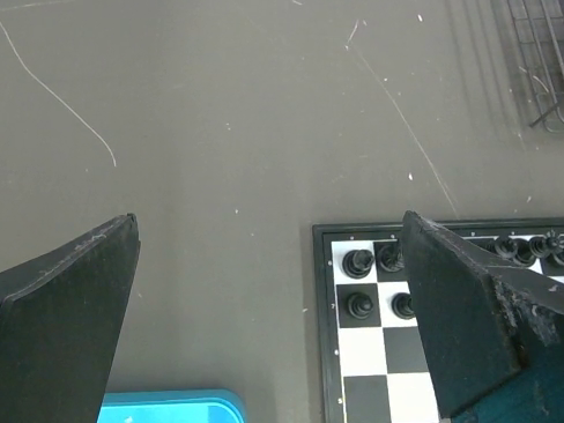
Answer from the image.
Moving straight along its axis, the tool tip reaches the level of the board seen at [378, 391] after 0.4 inches.
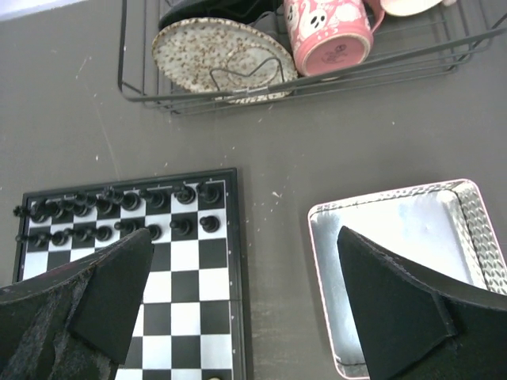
Moving straight along its axis, the tool tip reaches the level of the board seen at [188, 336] after 0.8 inches.
